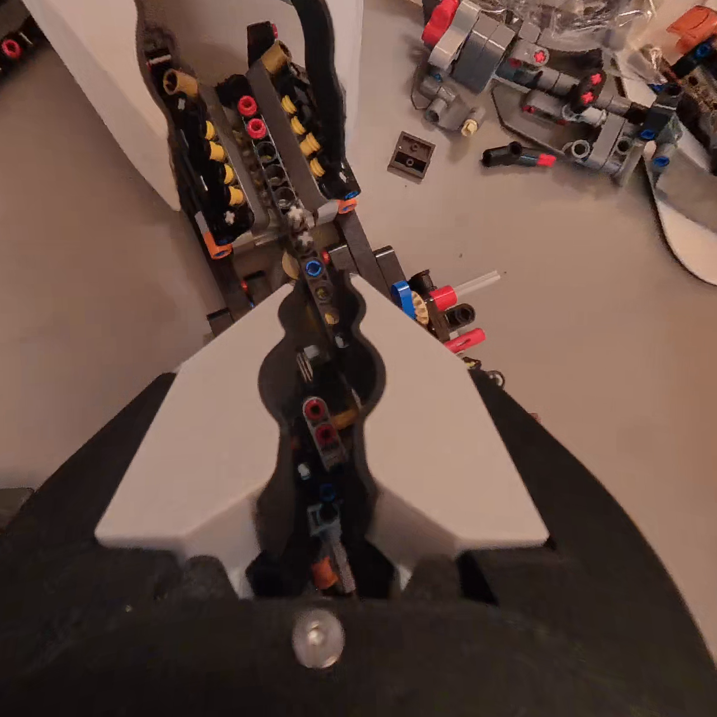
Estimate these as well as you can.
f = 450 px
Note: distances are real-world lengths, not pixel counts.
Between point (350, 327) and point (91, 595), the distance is 3.3 in.
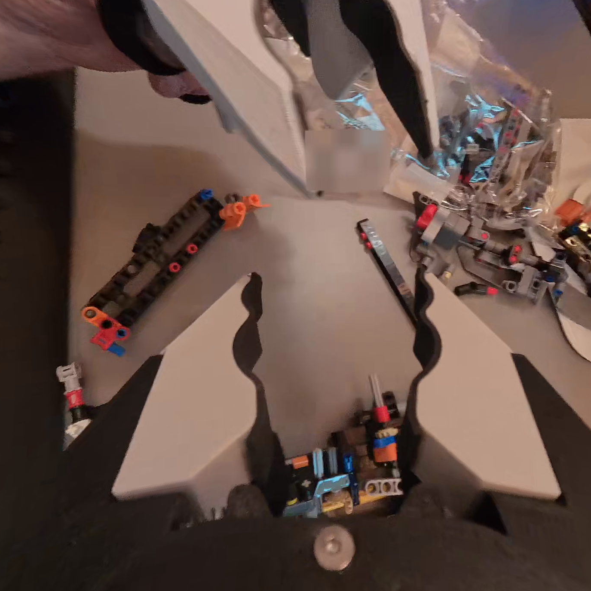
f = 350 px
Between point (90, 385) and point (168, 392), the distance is 6.1 in.
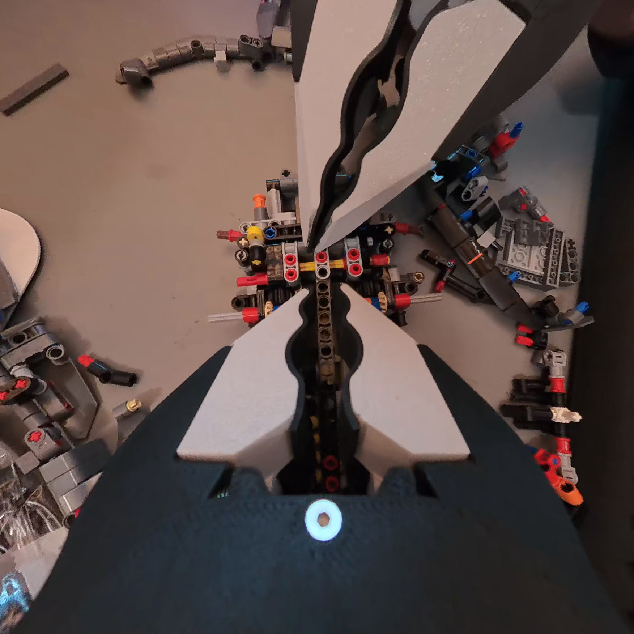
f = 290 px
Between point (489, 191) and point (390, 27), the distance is 5.8 in.
